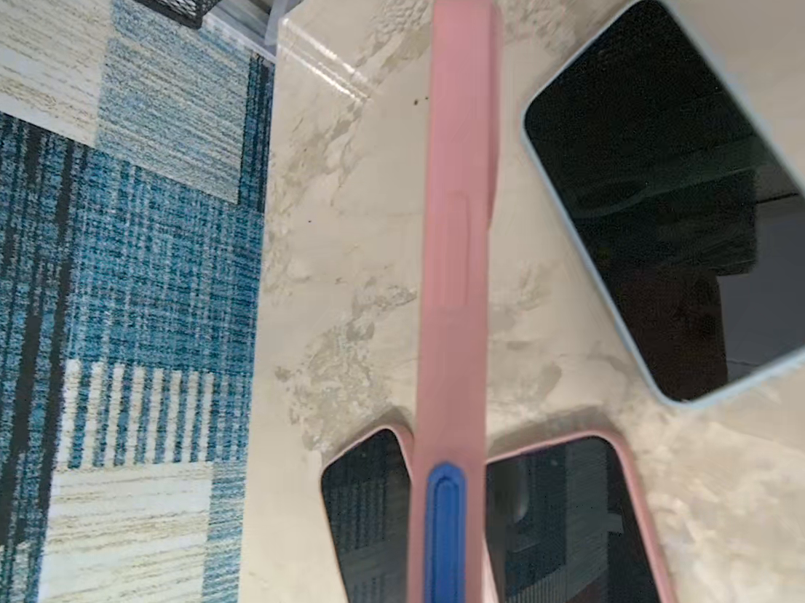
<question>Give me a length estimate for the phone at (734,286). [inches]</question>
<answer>6</answer>
